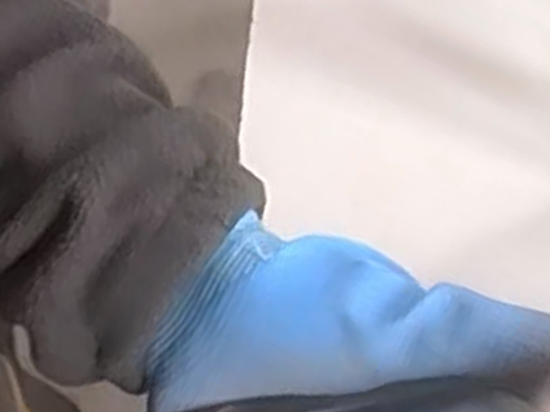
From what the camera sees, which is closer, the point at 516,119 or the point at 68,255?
the point at 68,255

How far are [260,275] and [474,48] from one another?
0.400 m

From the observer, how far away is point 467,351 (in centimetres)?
29.5

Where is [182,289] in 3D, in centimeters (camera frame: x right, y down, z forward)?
(-2.7, 2.5, 30.7)

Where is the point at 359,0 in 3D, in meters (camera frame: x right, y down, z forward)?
(0.057, -0.137, 0.682)

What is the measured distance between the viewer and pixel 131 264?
308mm

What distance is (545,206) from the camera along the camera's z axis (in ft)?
1.938

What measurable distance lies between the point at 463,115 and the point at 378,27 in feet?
0.295

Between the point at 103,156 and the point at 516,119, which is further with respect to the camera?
the point at 516,119

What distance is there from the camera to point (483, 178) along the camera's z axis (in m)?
0.607

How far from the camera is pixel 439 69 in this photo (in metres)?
0.644

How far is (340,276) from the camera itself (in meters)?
0.301

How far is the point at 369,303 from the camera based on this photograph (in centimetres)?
29.9

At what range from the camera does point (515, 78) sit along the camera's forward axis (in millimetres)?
638

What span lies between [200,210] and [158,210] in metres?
0.012

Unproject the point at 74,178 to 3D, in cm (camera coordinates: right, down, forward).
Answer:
(-5.7, -0.8, 29.8)

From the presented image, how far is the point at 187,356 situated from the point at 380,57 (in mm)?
381

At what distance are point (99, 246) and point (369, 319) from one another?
0.268ft

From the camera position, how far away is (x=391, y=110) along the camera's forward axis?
63.6cm

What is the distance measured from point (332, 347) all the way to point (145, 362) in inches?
2.43
